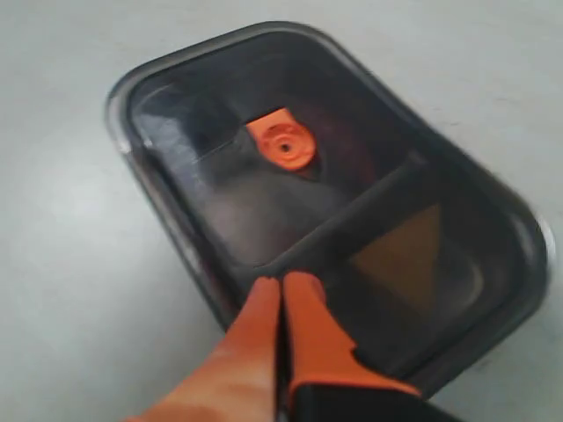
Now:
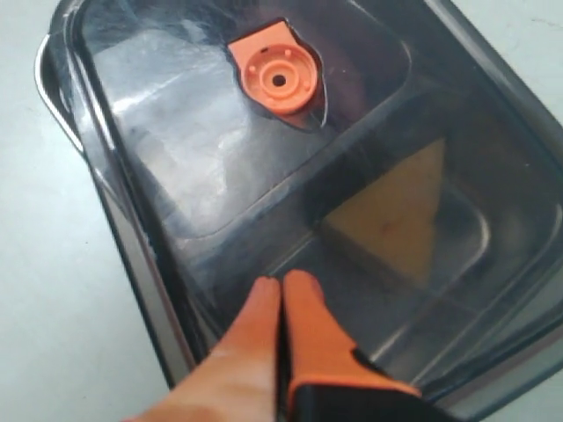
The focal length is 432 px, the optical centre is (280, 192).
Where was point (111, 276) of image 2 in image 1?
[179, 307]
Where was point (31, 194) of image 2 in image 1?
[109, 242]
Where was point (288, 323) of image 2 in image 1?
on the gripper
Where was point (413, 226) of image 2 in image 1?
[418, 262]
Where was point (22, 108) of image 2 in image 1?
[99, 174]
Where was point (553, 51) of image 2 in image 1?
[516, 127]
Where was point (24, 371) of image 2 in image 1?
[110, 387]
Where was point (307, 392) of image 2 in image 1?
on the gripper
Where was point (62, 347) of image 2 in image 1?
[142, 366]
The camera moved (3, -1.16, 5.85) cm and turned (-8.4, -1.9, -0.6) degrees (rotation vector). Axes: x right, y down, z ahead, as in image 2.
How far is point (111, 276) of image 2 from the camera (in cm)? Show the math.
Same point in image 1: (179, 307)
Lens distortion: small
Without the rotation = (179, 307) rotated by (8.4, 1.9, 0.6) degrees = (196, 240)
Shift in x = 196 - 111 = 85 px
Pixels from centre = 196 - 280 = -84 px
Depth = (focal length * move right - pixels from centre * move ahead) / shift = (432 * 3 - (-84) * 5.85) / 85 = (1296 - (-491.4)) / 85 = 1787.4 / 85 = 21.0 cm
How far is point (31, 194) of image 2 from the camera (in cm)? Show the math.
Same point in image 1: (109, 242)
Lens distortion: small
Without the rotation = (109, 242) rotated by (8.4, 1.9, 0.6) degrees = (126, 177)
Shift in x = 126 - 31 = 95 px
Pixels from centre = 126 - 280 = -154 px
Depth = (focal length * move right - pixels from centre * move ahead) / shift = (432 * 3 - (-154) * 5.85) / 95 = (1296 - (-900.9)) / 95 = 2196.9 / 95 = 23.1 cm
